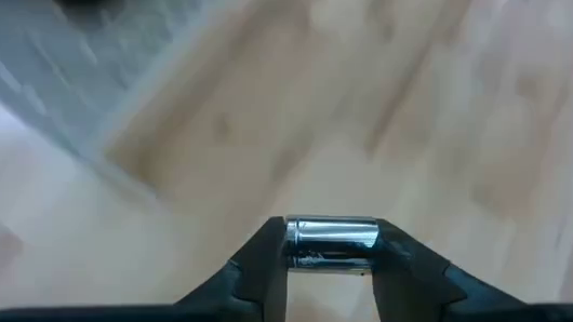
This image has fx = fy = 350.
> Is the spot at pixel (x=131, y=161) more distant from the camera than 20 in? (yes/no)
No
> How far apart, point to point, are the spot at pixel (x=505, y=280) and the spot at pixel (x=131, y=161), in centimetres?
31.8
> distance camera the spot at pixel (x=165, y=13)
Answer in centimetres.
35.2
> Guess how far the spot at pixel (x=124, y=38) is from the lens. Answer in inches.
13.4
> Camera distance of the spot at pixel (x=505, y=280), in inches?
10.3
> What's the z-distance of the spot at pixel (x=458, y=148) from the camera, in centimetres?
31.0
